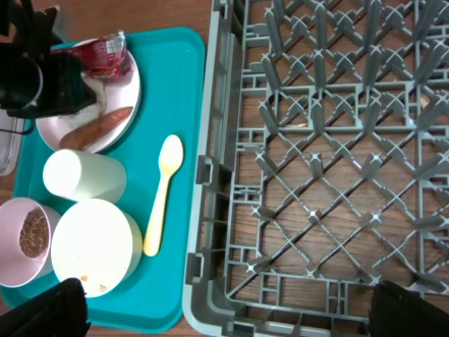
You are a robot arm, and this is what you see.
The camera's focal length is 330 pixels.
Which side of the image centre is crowded by the red wrapper, left or right?

left

In image coordinates where y increases downward, which object has the bigger y value: the red wrapper or the cup?

the cup

Suppose you stand behind the camera facing the same way. Which shoulder, left or right, is the cup closer to?

left

With a dark bar growing down from the image's top, would the cup stay uncovered longer than the red wrapper?

yes

With columns numbered from the left edge, is the column shift that would bring the cup to the centre negative or positive?

positive

